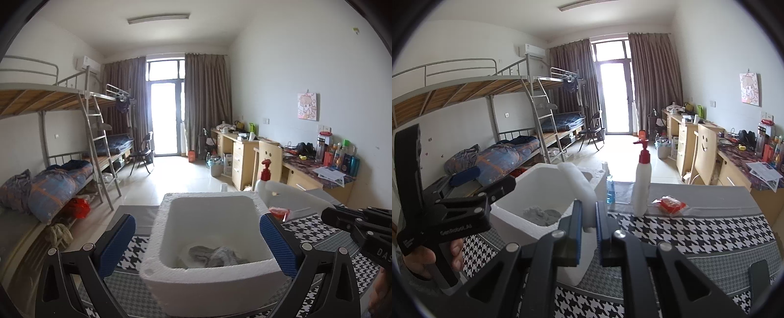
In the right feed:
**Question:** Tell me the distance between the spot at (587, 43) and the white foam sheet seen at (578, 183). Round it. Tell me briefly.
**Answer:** My estimate is 4.2 m.

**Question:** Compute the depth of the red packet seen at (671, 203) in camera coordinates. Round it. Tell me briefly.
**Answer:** Roughly 0.4 m from the viewpoint.

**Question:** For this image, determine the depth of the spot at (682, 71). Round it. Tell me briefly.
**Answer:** Maybe 2.3 m.

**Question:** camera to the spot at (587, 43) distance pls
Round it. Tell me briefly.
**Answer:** Its depth is about 2.9 m.

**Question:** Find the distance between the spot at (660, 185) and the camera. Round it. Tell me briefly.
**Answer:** Somewhere near 0.5 m.

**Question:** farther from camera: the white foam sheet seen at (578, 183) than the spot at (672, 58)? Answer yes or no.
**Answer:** No

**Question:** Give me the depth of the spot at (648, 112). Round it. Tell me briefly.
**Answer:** I'd say 3.2 m.

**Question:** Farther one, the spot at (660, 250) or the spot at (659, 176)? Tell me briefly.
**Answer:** The spot at (659, 176) is deeper.

